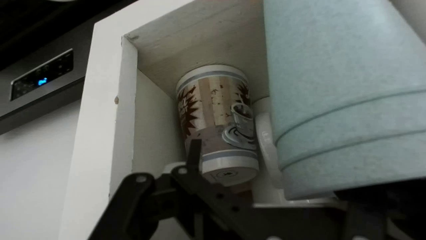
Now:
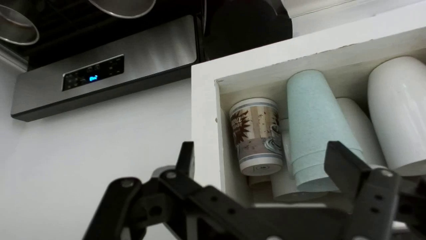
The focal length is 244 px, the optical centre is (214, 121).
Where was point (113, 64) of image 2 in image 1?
[62, 62]
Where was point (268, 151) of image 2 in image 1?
[229, 147]
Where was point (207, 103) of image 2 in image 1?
[107, 74]
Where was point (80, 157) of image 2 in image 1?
[40, 177]
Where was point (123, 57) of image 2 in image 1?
[72, 52]
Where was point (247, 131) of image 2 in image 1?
[195, 118]
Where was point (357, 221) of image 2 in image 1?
on the gripper
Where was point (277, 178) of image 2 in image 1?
[258, 187]
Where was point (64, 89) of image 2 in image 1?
[12, 99]
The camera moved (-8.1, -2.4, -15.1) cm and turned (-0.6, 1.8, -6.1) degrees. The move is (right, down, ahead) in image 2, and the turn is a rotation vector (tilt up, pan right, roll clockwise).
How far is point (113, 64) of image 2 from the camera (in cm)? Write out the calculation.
Same point in image 1: (62, 62)
Lens distortion: small
Without the rotation = (62, 62) rotated by (0.6, -1.8, 6.1) degrees = (58, 41)
Disparity in x = 58 − 113 = -55 px
Pixels from centre = 58 − 214 = -156 px
Depth = (focal length × move right − pixels from centre × move ahead) ÷ disparity = (244 × (-8.1) − (-156) × (-15.1)) ÷ (-55) = (-1976.4 − 2355.6) ÷ (-55) = -4332 ÷ (-55) = 78.8 cm
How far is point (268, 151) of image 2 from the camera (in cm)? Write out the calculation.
Same point in image 1: (229, 147)
Lens distortion: small
Without the rotation = (229, 147) rotated by (0.6, -1.8, 6.1) degrees = (219, 145)
Disparity in x = 219 − 268 = -49 px
Pixels from centre = 219 − 214 = 5 px
Depth = (focal length × move right − pixels from centre × move ahead) ÷ disparity = (244 × (-8.1) − 5 × (-15.1)) ÷ (-49) = (-1976.4 − (-75.5)) ÷ (-49) = -1900.9 ÷ (-49) = 38.8 cm
